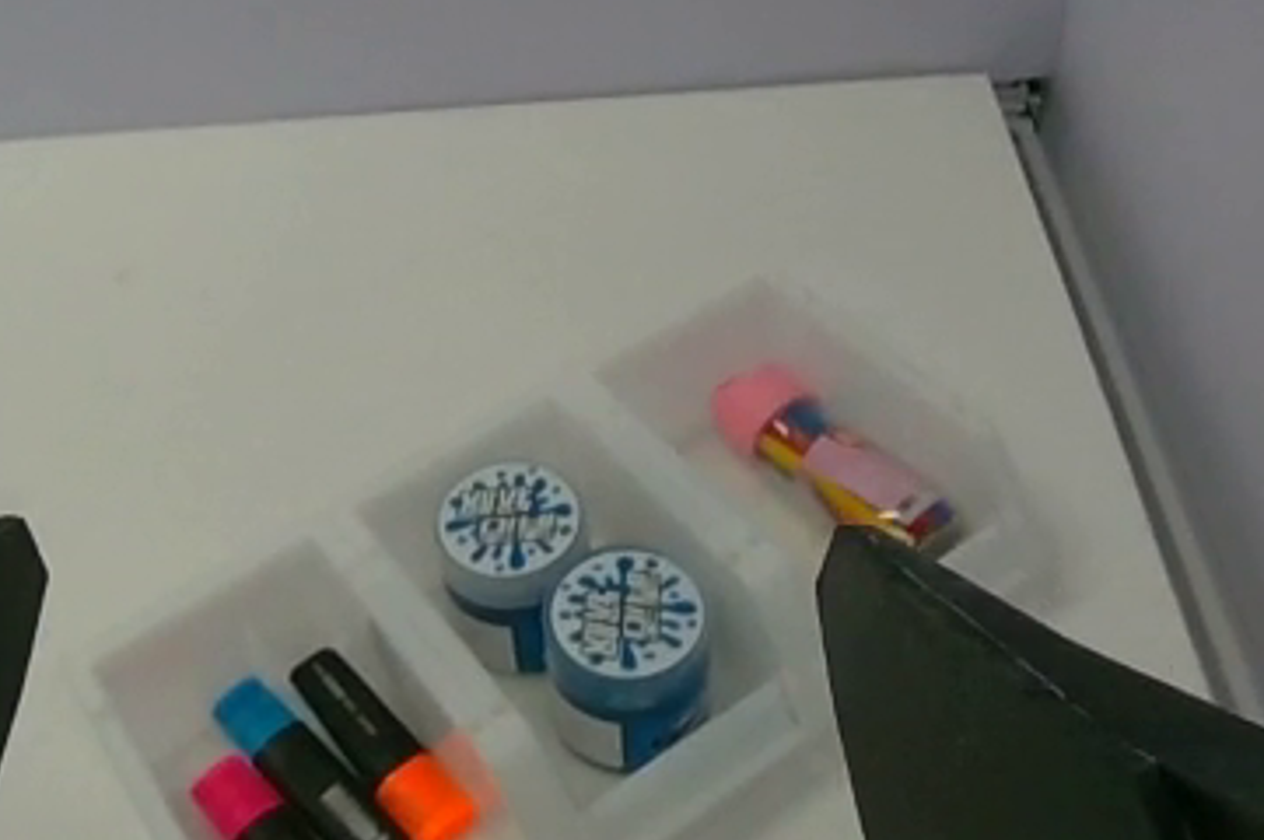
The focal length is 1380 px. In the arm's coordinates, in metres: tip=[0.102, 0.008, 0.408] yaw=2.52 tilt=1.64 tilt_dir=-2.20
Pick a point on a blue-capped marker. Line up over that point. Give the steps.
Blue-capped marker: at (260, 726)
Spot straight below the gripper: below the picture
Gap right in the picture: about -0.136 m
Gap up in the picture: about 0.200 m
Picture right, in the arm's axes = (cos(yaw), sin(yaw)) = (cos(2.52), sin(2.52)) = (-0.813, 0.582)
Picture up, in the arm's axes = (-sin(yaw), cos(yaw)) = (-0.582, -0.813)
Move = gap right * picture right + gap up * picture up = -0.136 * (-0.813, 0.582) + 0.200 * (-0.582, -0.813) = (-0.006, -0.242) m
Target = tip + move = (0.102, 0.008) + (-0.006, -0.242) = (0.096, -0.234) m
Length of the move = sqrt((-0.006)^2 + (-0.242)^2) = 0.242 m
Lined up before moving (within 0.02 m)? 0.242 >= 0.02, so no
